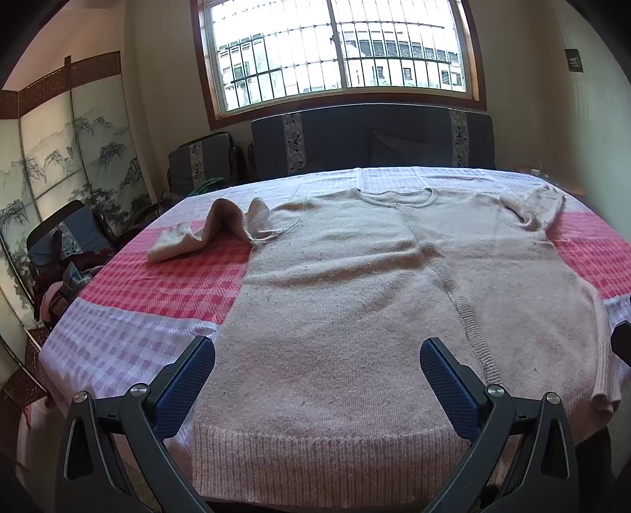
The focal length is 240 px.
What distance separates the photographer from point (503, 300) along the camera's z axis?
19.1cm

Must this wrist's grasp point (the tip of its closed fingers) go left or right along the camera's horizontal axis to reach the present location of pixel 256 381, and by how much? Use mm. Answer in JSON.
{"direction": "left", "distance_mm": 47}

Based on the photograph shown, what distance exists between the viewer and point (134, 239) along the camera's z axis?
0.512 meters

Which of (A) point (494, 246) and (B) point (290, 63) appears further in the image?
(B) point (290, 63)

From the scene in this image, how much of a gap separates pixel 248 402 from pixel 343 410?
0.071 m

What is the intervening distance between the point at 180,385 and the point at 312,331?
14.2 cm

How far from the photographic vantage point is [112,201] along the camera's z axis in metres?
1.336

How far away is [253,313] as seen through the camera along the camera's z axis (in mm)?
234

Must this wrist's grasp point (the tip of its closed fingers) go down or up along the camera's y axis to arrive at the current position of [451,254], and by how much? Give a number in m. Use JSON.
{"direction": "up", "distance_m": 0.050}

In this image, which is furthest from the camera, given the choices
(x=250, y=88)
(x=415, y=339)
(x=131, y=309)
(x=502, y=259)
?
(x=250, y=88)

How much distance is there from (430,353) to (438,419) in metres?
0.070

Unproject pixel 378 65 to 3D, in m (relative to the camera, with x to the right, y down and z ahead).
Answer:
(0.451, -1.466, 1.271)

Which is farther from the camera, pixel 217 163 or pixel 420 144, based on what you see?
pixel 217 163

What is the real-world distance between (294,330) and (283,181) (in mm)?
545

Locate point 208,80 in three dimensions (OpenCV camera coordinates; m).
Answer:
(-0.796, -1.368, 1.255)

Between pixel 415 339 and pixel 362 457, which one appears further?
pixel 415 339

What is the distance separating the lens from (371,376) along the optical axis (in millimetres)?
163

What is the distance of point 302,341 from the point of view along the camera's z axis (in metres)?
0.200

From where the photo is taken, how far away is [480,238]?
286 mm

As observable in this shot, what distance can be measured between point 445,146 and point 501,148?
56.3 centimetres

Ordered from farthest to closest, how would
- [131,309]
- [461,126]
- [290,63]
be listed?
[290,63] > [461,126] > [131,309]

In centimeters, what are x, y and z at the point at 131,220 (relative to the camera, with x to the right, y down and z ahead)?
(-126.3, -31.6, 128.2)

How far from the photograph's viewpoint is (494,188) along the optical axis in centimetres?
46.2

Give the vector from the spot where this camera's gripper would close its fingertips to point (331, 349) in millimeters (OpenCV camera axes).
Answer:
(12, 33, 59)

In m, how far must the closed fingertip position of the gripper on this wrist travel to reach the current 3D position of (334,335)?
0.076

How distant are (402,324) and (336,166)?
1322 mm

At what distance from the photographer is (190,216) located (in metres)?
0.567
